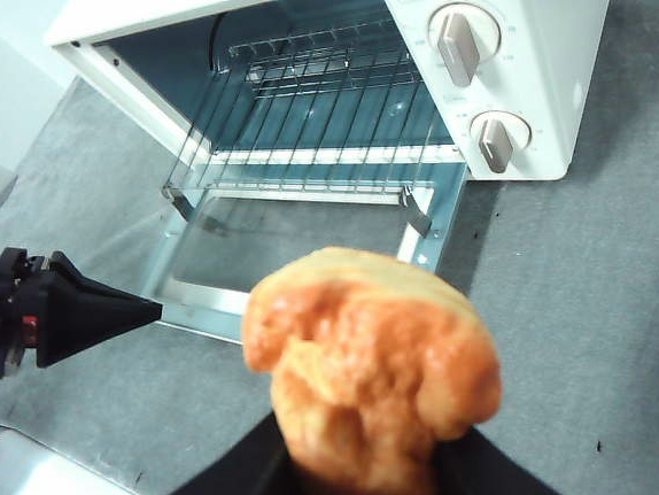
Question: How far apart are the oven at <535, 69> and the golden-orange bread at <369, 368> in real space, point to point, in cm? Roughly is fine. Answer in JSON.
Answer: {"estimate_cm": 24}

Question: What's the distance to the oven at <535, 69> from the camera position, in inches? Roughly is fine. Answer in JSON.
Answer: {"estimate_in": 10}

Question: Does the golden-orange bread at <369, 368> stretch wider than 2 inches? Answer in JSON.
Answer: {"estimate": false}

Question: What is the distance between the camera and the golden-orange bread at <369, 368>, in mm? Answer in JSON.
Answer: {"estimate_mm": 82}

